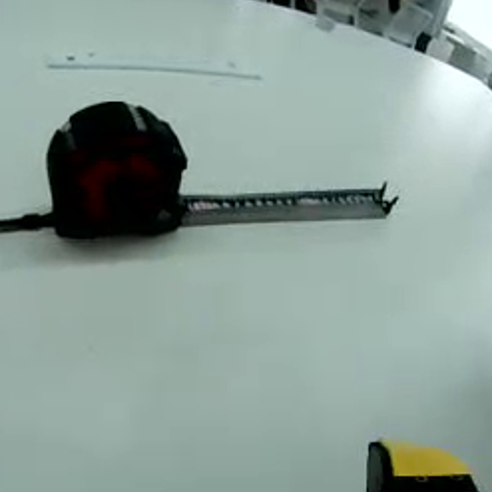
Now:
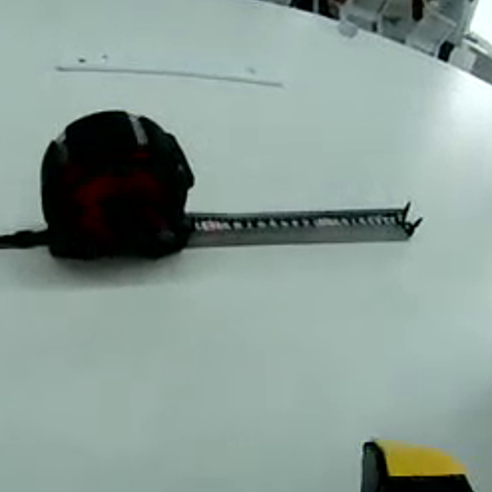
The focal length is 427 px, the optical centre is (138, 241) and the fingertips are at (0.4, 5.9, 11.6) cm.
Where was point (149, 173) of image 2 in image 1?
[147, 158]
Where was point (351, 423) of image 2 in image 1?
[345, 405]
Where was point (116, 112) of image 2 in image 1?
[115, 103]
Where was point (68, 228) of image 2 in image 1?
[73, 210]
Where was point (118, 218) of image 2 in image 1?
[118, 200]
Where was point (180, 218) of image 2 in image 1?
[175, 199]
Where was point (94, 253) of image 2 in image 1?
[97, 234]
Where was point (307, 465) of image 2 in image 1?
[305, 448]
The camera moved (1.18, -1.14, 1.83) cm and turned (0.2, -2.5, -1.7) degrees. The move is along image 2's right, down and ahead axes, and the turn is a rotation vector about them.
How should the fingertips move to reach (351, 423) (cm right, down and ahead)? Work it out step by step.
In image 1: (345, 405)
Lens distortion: too large to triangulate
Depth by eye ≈ 20.4 cm
Right of the camera ≈ 12.1 cm
Down from the camera ≈ 10.3 cm
From the fingertips = (right, down, depth) − fingertips = (12.1, 10.3, 20.4) − (0.4, 5.9, 11.6) = (11.7, 4.4, 8.8) cm
Between the fingers? no
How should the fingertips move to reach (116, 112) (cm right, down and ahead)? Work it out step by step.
In image 1: (115, 103)
Lens distortion: small
Without the rotation = (115, 103) rotated by (-0.2, 2.5, 1.7) degrees = (138, 104)
Shift in x = 138 − 116 = 22 px
Pixels from centre = 138 − 138 = 0 px
Depth = (focal length × move right − pixels from centre × move ahead) ÷ shift = (427 × 1.18 − 0 × 1.83) ÷ 22 = (503.86 − 0) ÷ 22 = 503.86 ÷ 22 = 22.9 cm
Right of the camera ≈ -1.2 cm
Down from the camera ≈ -7.1 cm
From the fingertips = (right, down, depth) − fingertips = (-1.2, -7.1, 22.9) − (0.4, 5.9, 11.6) = (-1.6, -13.0, 11.3) cm
Between the fingers? no
